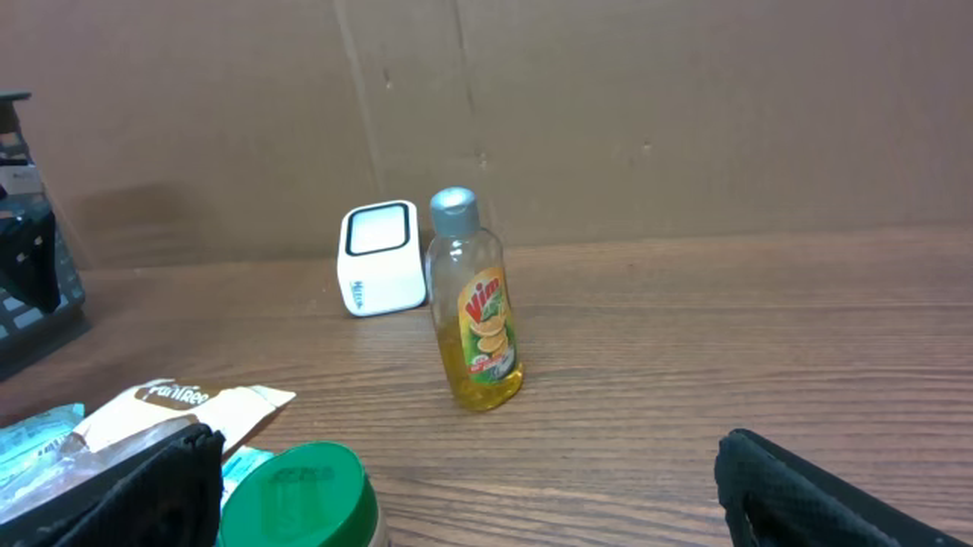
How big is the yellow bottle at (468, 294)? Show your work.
Real size ~ 16.5 cm
Edge pixels: (450, 188), (489, 408)
Size in the image = sqrt((489 - 450)**2 + (408 - 188)**2) = 223 px
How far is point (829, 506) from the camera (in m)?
0.068
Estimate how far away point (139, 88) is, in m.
0.677
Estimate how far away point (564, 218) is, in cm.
61.0
